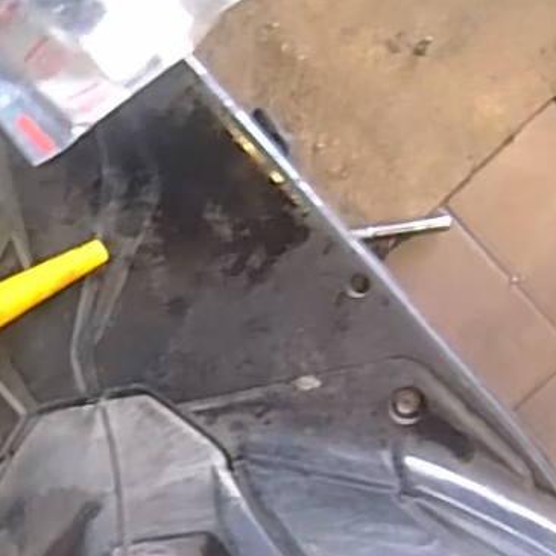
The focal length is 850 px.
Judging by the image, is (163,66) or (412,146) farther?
(412,146)

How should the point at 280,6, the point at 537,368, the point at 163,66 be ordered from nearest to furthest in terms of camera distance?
1. the point at 163,66
2. the point at 280,6
3. the point at 537,368

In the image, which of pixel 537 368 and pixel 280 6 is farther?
pixel 537 368

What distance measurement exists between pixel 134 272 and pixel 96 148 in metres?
0.072

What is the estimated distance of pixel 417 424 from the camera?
0.479m

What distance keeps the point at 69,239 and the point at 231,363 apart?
0.371 feet

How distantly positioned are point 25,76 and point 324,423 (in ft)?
0.800

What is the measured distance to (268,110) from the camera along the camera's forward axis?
2.417 ft

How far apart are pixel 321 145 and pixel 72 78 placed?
34.6 cm

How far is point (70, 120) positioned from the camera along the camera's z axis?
0.418m

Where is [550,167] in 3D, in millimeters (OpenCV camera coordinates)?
(253, -102, 764)

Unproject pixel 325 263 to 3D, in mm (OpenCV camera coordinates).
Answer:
(27, -9, 470)

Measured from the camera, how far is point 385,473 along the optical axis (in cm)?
47.0

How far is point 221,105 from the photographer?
468mm

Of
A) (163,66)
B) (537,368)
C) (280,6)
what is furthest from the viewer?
(537,368)

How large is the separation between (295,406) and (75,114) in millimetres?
197

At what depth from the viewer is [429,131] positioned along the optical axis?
748mm

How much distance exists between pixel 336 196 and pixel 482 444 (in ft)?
1.101

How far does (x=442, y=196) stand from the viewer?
766 mm

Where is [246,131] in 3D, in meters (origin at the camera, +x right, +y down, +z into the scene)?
(-0.017, -0.082, 0.469)

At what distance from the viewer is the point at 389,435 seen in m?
0.476

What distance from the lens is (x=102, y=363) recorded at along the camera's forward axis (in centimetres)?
48.9

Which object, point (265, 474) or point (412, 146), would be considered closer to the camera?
point (265, 474)
